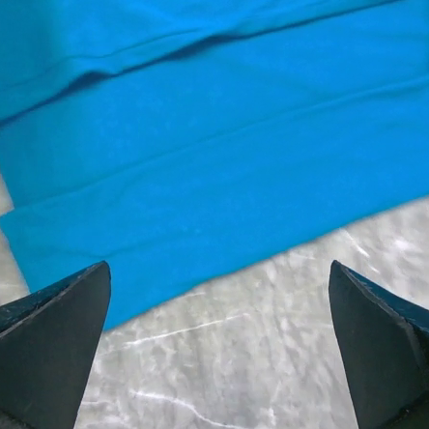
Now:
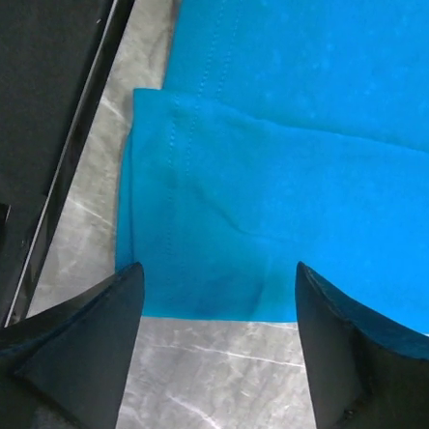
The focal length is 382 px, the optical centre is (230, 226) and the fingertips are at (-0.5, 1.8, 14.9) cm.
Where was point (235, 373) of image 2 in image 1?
[168, 351]
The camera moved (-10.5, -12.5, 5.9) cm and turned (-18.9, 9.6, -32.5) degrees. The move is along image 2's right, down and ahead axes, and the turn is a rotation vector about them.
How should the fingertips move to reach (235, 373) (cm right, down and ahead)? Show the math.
Match in image 1: (168, 351)
Lens distortion: small
With the camera's turn undone = (168, 351) rotated by (18.9, -9.6, 32.5) degrees = (82, 159)
Shift in y = 159 - 373 = -214 px
Pixels from centre = 159 - 226 = -67 px
Depth = (focal length × move down - pixels from centre × move ahead) / shift = (382 × (-12.5) - (-67) × 5.9) / (-214) = (-4775 - (-395.3)) / (-214) = -4379.7 / (-214) = 20.5 cm
Right of the camera = (x - centre x) × depth / focal length = (235 - 230) × 20.5 / 382 = 0.3 cm
Down from the camera = (y - centre y) × depth / focal length = (373 - 226) × 20.5 / 382 = 7.9 cm
Offset = (right, down, depth) - fingertips = (0.3, 7.9, 20.5) - (-0.5, 1.8, 14.9) = (0.8, 6.1, 5.6) cm
Between the fingers? no
